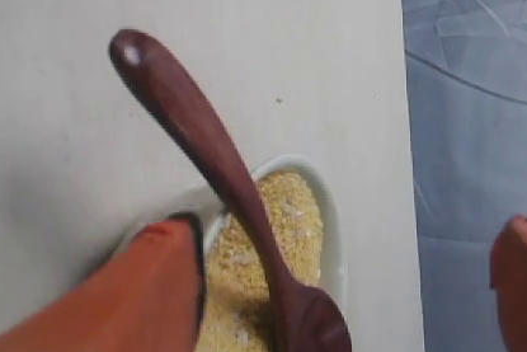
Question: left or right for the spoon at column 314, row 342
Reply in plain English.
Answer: That's left.

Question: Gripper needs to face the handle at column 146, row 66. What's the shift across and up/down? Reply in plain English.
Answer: Slide 4.7 centimetres to the left and 2.8 centimetres up.

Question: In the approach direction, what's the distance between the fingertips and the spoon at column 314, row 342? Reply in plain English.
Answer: I'd say 8.6 centimetres.

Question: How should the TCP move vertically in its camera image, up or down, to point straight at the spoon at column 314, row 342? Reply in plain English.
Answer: Direction: down.

